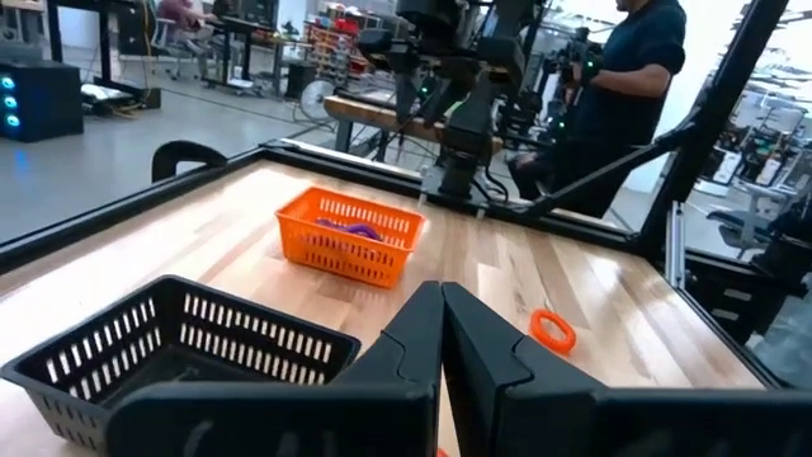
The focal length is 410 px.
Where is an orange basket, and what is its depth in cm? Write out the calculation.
Pixel: (353, 255)
Edge pixels: (277, 218), (409, 252)
Size in the image = sqrt((409 - 277)^2 + (252 - 218)^2) = 136 px
Actual size: about 14.2 cm
Depth = focal length * actual size / size in the image = 410 * 14.2 / 136 = 42.8 cm
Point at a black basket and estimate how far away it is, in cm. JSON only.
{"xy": [182, 331], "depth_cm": 30.5}
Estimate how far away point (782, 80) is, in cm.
288.9
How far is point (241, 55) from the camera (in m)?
4.642
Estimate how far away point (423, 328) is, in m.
0.077
